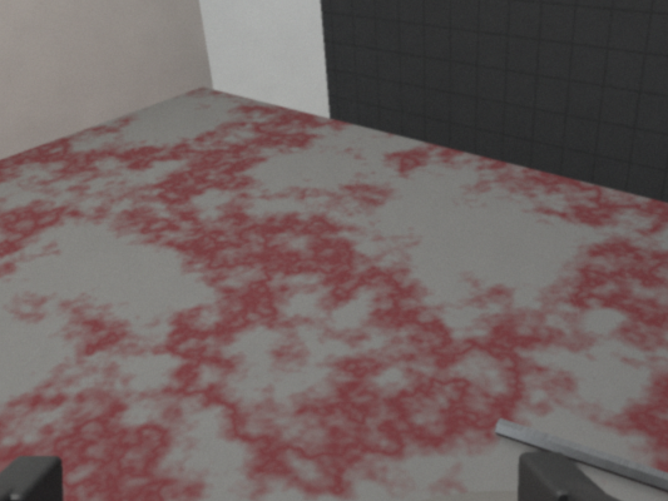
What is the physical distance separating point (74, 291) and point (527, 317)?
0.239 meters

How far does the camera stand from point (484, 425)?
0.971 ft

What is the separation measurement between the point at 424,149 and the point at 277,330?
0.754 feet

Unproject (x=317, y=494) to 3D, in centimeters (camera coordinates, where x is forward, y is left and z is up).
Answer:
(27.1, 0.6, -8.9)

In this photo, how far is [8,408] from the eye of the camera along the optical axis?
32.5 centimetres

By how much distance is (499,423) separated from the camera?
28.8 centimetres

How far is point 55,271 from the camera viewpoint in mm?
429

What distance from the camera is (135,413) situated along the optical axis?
316 millimetres

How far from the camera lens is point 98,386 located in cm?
33.4

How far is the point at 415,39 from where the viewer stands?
0.757 metres

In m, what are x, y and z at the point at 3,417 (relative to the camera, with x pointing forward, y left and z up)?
(0.320, 0.144, -0.073)

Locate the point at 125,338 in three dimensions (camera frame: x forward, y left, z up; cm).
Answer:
(36.5, 10.2, -4.3)

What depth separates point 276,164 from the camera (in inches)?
21.23

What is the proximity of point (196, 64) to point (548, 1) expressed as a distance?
0.316 m

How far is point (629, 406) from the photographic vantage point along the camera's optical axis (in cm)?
30.0
